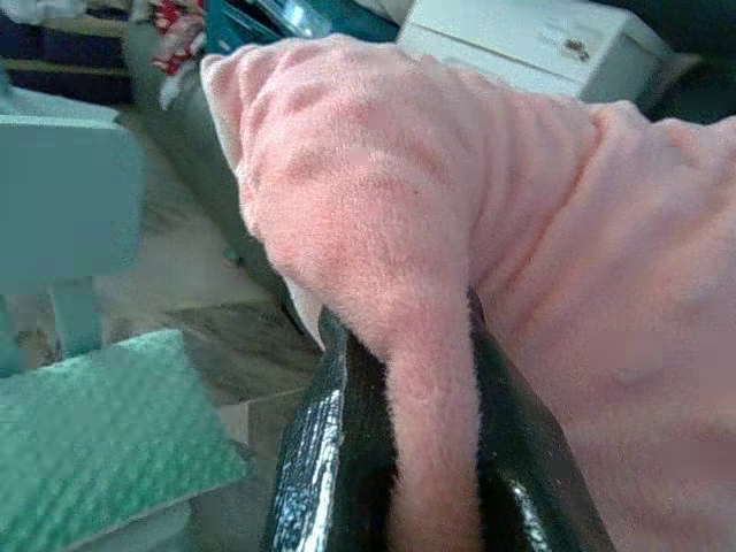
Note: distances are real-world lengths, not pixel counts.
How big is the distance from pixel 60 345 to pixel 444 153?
0.570m

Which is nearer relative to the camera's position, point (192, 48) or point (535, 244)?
point (535, 244)

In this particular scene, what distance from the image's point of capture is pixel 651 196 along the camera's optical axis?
0.111 m

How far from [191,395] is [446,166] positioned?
0.492m

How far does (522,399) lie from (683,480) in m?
0.050

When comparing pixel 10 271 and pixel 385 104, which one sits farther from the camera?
pixel 10 271

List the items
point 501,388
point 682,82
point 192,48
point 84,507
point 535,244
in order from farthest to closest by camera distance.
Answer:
point 192,48 > point 682,82 > point 84,507 > point 535,244 > point 501,388

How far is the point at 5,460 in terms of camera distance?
0.418 metres

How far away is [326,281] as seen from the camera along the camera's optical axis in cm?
6.7

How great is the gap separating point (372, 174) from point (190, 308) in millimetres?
998

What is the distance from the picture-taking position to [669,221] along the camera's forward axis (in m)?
0.108

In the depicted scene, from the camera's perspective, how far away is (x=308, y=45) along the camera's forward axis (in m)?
0.124

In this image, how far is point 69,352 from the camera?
0.511m

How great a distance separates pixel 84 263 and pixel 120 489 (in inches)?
8.77

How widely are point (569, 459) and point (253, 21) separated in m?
1.038

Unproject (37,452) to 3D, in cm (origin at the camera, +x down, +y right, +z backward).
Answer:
(16.3, -31.2, -42.9)

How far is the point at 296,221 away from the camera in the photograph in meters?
0.076

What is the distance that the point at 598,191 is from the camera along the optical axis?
111 mm

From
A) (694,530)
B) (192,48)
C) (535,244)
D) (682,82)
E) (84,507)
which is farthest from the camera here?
(192,48)

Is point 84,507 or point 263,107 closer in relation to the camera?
point 263,107

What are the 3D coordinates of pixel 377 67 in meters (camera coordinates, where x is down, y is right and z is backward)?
(-0.046, 0.001, -0.103)

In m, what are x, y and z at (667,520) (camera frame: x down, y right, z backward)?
(0.044, 0.053, -0.085)

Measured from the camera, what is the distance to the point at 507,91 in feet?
0.401
